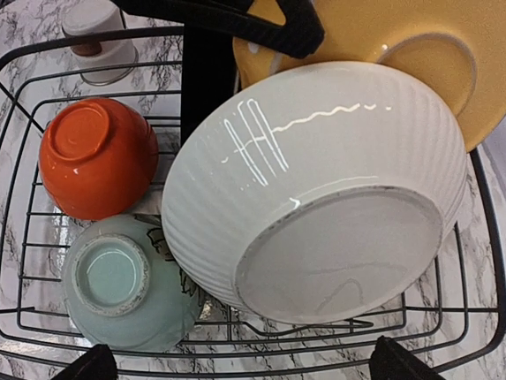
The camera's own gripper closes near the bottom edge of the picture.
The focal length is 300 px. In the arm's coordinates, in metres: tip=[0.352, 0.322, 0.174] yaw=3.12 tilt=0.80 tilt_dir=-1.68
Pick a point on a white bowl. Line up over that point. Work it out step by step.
White bowl: pixel (313, 194)
Where the gripper would land: (227, 331)
Error right in the image ≈ 0.029 m
Error up in the image ≈ 0.064 m
Image right, in the arm's axes = (cos(yaw), sin(yaw)) = (cos(3.12), sin(3.12)) = (-1.000, 0.022)
Image up, in the arm's axes = (-sin(yaw), cos(yaw)) = (-0.022, -1.000)
Move = error right × image right + error up × image up = 0.029 × (-1.000, 0.022) + 0.064 × (-0.022, -1.000) = (-0.030, -0.063) m
Target = tip + move = (0.352, 0.322) + (-0.030, -0.063) = (0.322, 0.259) m
Distance to move = √((-0.030)² + (-0.063)²) = 0.070 m
Lined up before moving (within 0.02 m)? 0.070 ≥ 0.02, so no
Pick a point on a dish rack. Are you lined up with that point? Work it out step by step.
Dish rack: pixel (227, 335)
Where the gripper would land: (227, 331)
Error right in the image ≈ -0.001 m
Error up in the image ≈ -0.003 m
Image right, in the arm's axes = (cos(yaw), sin(yaw)) = (cos(3.12), sin(3.12)) = (-1.000, 0.022)
Image up, in the arm's axes = (-sin(yaw), cos(yaw)) = (-0.022, -1.000)
Move = error right × image right + error up × image up = -0.001 × (-1.000, 0.022) + (-0.003) × (-0.022, -1.000) = (0.001, 0.003) m
Target = tip + move = (0.352, 0.322) + (0.001, 0.003) = (0.353, 0.325) m
Distance to move = √(0.001² + 0.003²) = 0.003 m
Lined up (within 0.02 m)? 0.003 < 0.02, so yes
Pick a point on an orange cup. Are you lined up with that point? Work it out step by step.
Orange cup: pixel (98, 158)
Where the gripper would land: (227, 331)
Error right in the image ≈ -0.102 m
Error up in the image ≈ 0.126 m
Image right, in the arm's axes = (cos(yaw), sin(yaw)) = (cos(3.12), sin(3.12)) = (-1.000, 0.022)
Image up, in the arm's axes = (-sin(yaw), cos(yaw)) = (-0.022, -1.000)
Move = error right × image right + error up × image up = -0.102 × (-1.000, 0.022) + 0.126 × (-0.022, -1.000) = (0.099, -0.128) m
Target = tip + move = (0.352, 0.322) + (0.099, -0.128) = (0.451, 0.194) m
Distance to move = √(0.099² + (-0.128)²) = 0.162 m
Lined up (within 0.02 m)? 0.162 ≥ 0.02, so no
